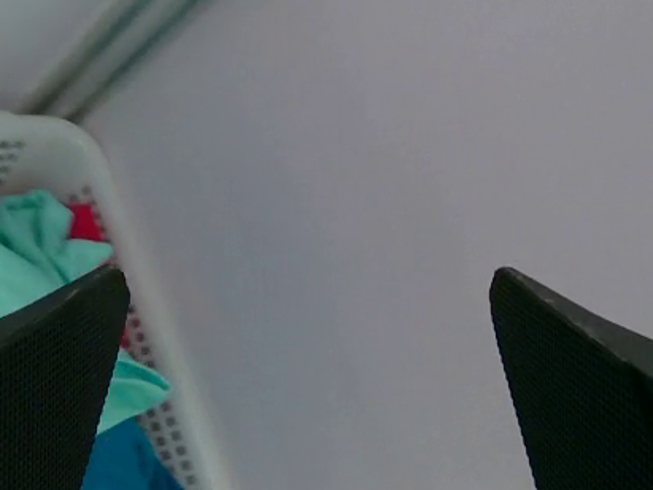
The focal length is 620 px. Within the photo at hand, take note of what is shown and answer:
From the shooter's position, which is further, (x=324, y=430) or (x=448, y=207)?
(x=324, y=430)

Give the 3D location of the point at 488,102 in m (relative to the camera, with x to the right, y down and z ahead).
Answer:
(0.077, -0.068, 0.294)

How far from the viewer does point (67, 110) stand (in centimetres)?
45.8

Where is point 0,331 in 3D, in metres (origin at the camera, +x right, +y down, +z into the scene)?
(-0.050, 0.013, 0.096)

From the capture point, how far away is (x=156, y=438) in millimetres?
444

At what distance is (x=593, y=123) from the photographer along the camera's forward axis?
10.64 inches

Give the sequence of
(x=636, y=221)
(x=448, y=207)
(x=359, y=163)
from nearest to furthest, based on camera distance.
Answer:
1. (x=636, y=221)
2. (x=448, y=207)
3. (x=359, y=163)

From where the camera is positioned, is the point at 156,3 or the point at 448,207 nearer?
the point at 448,207

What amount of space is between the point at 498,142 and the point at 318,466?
0.23 metres

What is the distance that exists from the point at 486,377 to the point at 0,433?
10.66 inches

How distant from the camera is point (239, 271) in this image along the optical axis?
0.41 meters

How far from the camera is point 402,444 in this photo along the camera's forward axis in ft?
1.19

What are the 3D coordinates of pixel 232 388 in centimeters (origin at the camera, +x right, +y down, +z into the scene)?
(-6.4, 9.8, 43.3)

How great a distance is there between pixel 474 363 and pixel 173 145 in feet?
0.79

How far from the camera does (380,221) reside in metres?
0.34

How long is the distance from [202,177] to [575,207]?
0.776 ft

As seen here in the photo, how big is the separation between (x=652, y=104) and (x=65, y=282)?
0.34 m

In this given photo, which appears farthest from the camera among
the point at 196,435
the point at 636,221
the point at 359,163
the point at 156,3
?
the point at 196,435

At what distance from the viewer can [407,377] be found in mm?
352

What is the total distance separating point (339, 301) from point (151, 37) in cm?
21.5

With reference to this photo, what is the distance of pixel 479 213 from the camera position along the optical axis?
309mm

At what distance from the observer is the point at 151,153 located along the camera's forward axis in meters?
0.44

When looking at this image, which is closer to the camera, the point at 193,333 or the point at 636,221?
the point at 636,221
